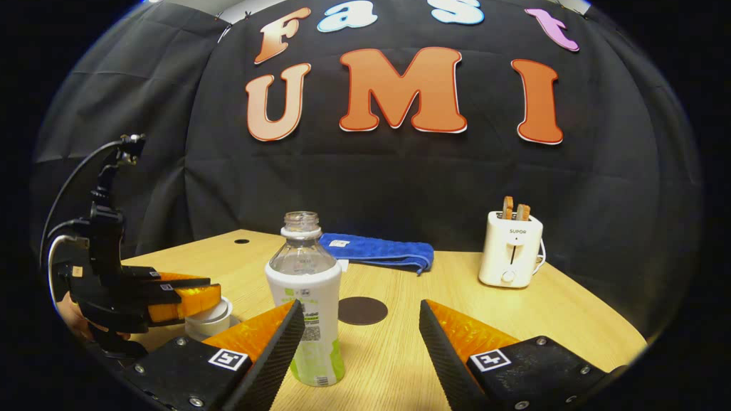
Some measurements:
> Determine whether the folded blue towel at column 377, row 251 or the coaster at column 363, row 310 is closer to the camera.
The coaster.
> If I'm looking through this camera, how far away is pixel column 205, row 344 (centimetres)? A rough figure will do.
7cm.
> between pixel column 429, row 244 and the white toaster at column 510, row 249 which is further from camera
Pixel column 429, row 244.
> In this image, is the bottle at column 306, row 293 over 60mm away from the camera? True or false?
True.
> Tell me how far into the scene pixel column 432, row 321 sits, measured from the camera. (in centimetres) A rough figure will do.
11cm.
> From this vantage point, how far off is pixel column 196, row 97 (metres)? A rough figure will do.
0.70m.
